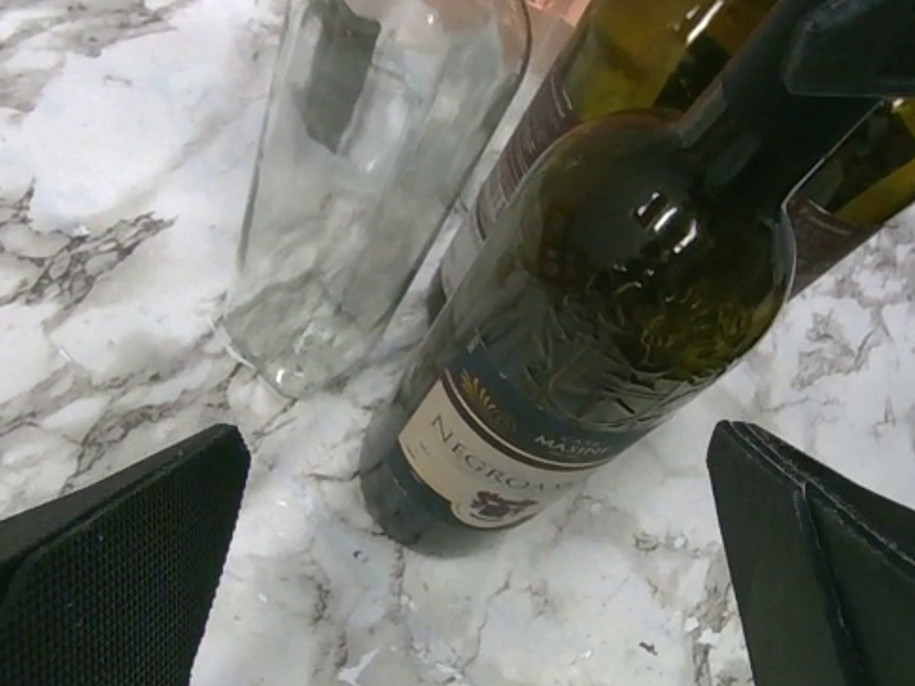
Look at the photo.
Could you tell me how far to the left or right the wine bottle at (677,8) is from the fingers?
5.6 cm to the right.
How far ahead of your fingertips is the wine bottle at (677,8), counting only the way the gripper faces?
14.5 cm.
